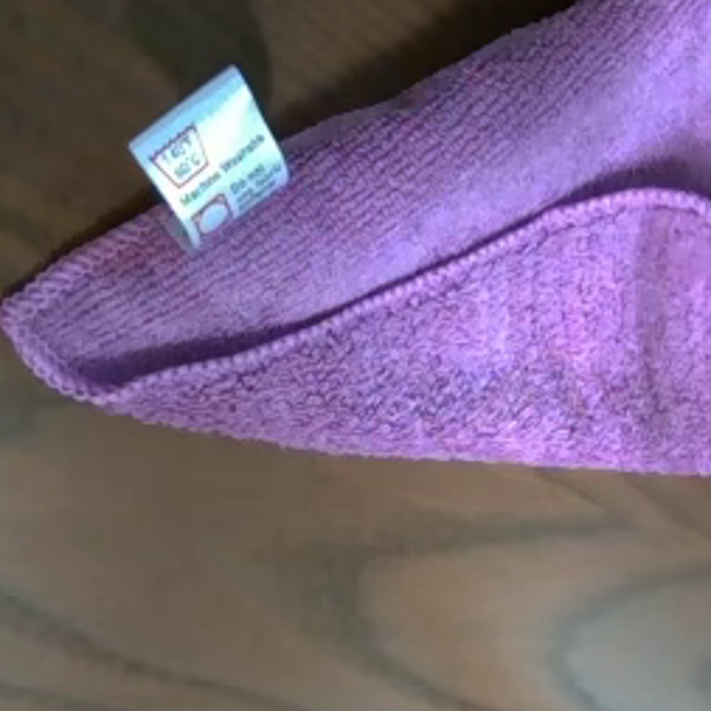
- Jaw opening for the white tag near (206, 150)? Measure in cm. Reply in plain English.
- For the white tag near (206, 150), the width is 2.0 cm.
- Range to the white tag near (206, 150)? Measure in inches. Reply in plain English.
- The camera sees the white tag near (206, 150) at a depth of 5.6 in.
